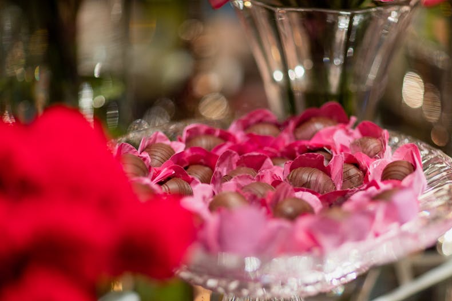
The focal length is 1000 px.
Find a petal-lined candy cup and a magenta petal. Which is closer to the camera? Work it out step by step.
Petal-lined candy cup: pixel (244, 232), depth: about 59.6 cm
Magenta petal: pixel (208, 131), depth: about 81.1 cm
Depths: 59.6 < 81.1
Closer: petal-lined candy cup
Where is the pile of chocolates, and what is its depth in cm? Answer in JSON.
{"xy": [282, 180], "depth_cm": 72.9}
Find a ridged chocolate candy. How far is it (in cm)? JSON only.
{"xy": [311, 180], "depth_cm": 70.8}
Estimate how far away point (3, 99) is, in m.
0.981
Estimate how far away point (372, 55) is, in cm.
87.2
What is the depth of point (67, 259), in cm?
57.3
